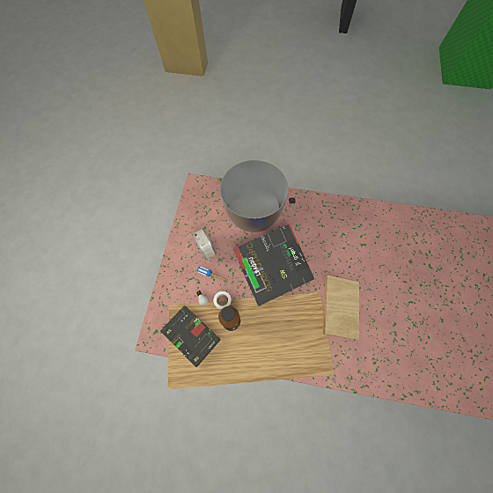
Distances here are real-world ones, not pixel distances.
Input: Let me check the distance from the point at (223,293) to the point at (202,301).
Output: 0.060 m
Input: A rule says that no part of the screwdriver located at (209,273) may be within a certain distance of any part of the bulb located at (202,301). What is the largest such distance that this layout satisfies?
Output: 0.044 m
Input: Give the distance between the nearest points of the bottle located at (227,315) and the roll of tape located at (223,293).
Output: 0.010 m
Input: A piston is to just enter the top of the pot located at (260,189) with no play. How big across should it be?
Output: 0.182 m
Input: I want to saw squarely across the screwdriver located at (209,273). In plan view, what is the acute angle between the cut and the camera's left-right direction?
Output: 65°
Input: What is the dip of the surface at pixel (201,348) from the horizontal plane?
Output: 0°
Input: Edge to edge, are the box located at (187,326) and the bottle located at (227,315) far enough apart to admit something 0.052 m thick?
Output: no
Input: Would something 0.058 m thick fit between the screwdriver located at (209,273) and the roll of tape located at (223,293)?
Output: no
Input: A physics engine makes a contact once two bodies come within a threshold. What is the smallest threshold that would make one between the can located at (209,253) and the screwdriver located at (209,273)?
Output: 0.022 m
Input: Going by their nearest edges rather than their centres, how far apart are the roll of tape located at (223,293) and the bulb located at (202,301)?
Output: 0.015 m
